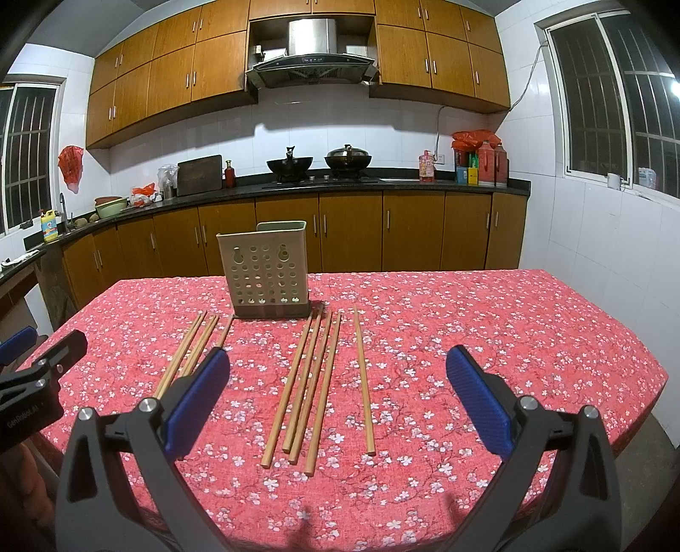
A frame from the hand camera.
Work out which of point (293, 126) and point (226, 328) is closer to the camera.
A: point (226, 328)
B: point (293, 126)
A
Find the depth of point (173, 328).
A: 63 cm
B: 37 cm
B
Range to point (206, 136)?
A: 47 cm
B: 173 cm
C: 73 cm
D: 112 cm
B
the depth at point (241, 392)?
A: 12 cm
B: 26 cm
B
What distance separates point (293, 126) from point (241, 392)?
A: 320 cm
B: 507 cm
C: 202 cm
C
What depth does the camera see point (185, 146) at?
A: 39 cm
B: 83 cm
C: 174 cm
C
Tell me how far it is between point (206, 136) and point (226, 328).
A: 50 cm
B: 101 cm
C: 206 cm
C
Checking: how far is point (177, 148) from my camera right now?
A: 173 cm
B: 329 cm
A
